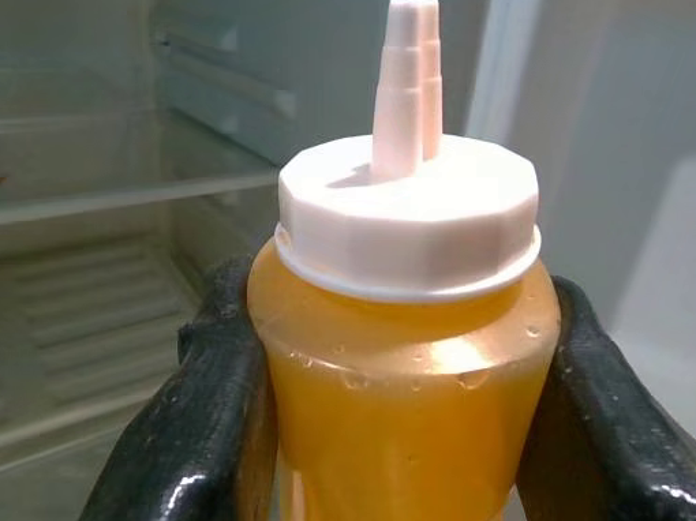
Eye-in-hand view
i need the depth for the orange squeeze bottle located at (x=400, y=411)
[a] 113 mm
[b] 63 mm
[b]
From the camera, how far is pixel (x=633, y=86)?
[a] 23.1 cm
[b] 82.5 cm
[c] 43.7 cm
[a]
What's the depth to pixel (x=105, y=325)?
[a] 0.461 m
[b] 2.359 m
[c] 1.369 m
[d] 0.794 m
[a]
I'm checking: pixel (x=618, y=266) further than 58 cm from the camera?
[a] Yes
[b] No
[b]
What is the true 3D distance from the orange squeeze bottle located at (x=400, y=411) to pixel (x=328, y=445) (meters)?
0.013 m.
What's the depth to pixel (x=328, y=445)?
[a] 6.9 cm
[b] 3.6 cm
[a]
